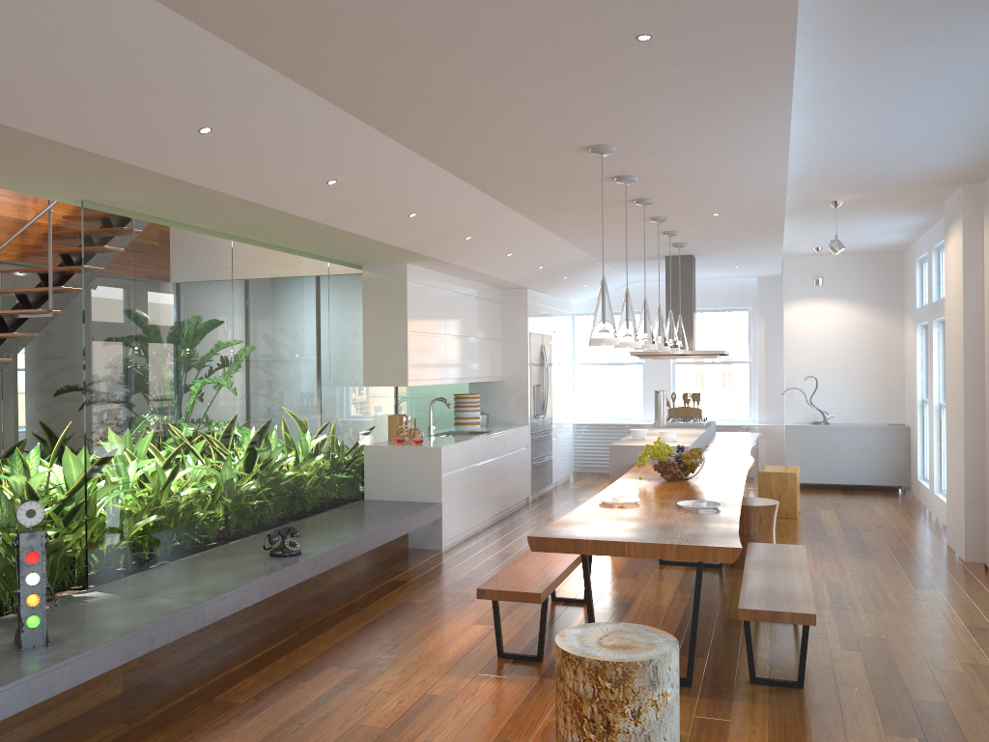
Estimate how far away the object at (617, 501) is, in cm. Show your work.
Opposite edges: (600, 501), (639, 502)
Physical size ≈ 20.9 cm
Size in the image = √((639 - 600)² + (502 - 501)²) = 39 px
Focal length ≈ 860 px
Distance = focal length · physical size / size in the image = 860 · 20.9 / 39 = 460.9 cm
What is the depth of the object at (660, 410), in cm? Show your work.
Opposite edges: (660, 389), (660, 427)
Physical size ≈ 36.1 cm
Size in the image = 427 - 389 = 38 px
Distance = focal length · physical size / size in the image = 860 · 36.1 / 38 = 817.0 cm
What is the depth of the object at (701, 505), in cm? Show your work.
Opposite edges: (677, 504), (720, 506)
Physical size ≈ 22.0 cm
Size in the image = √((720 - 677)² + (506 - 504)²) = 43 px
Distance = focal length · physical size / size in the image = 860 · 22.0 / 43 = 440.0 cm
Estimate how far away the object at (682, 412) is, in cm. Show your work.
Opposite edges: (667, 413), (701, 413)
Physical size ≈ 36.8 cm
Size in the image = 701 - 667 = 34 px
Distance = focal length · physical size / size in the image = 860 · 36.8 / 34 = 930.8 cm
